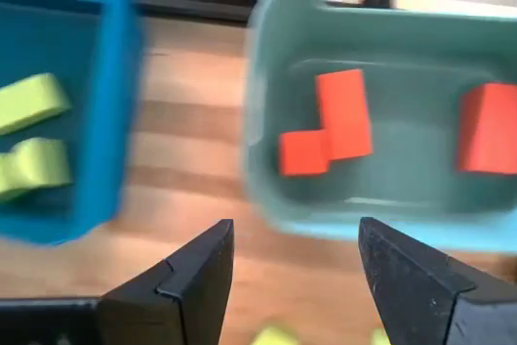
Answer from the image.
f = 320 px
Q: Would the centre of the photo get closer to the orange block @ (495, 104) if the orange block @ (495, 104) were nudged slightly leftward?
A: yes
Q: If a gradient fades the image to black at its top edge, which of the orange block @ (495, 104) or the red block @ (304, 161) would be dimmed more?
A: the orange block
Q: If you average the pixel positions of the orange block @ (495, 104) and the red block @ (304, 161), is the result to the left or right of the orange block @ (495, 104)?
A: left
